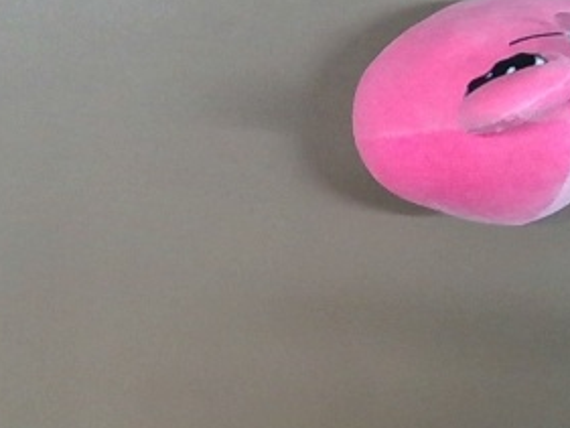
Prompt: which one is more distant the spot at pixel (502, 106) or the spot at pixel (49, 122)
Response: Probably the spot at pixel (49, 122).

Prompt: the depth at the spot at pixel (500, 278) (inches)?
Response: 24.1 in.

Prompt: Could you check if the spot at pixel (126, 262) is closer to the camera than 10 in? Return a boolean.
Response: false

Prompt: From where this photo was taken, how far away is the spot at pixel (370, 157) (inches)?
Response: 20.2 in from the camera.

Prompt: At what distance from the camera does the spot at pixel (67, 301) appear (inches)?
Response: The spot at pixel (67, 301) sits about 23.7 in away.

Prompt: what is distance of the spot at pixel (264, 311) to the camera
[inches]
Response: It's roughly 24.0 in from the lens.

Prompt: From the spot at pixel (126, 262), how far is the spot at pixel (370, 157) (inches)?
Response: Around 8.2 in.

